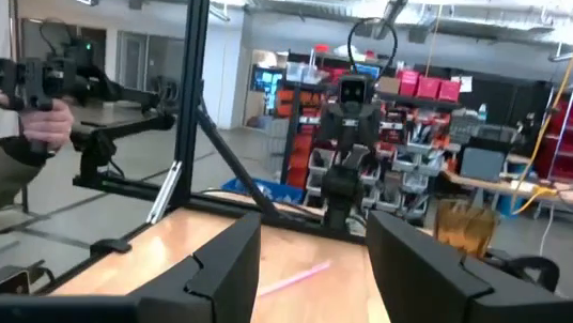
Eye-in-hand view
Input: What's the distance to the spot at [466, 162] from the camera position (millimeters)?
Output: 2145 mm.
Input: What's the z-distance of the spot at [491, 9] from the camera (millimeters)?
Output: It's 4043 mm away.
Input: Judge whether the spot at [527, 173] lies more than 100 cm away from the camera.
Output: yes
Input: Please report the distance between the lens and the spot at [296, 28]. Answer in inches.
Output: Close to 189.8 in.
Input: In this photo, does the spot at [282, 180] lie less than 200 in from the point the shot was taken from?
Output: yes
